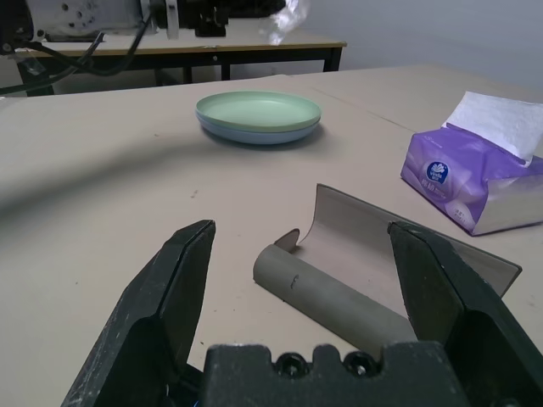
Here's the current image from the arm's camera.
The distance from the camera to pixel (210, 108) comes out to 523 millimetres.
Of pixel (107, 275) and pixel (285, 107), the camera is closer to pixel (107, 275).
The z-distance from the camera to pixel (343, 339) is 215 millimetres.
distance from pixel (285, 107) to pixel (186, 36) is roughly 892 millimetres
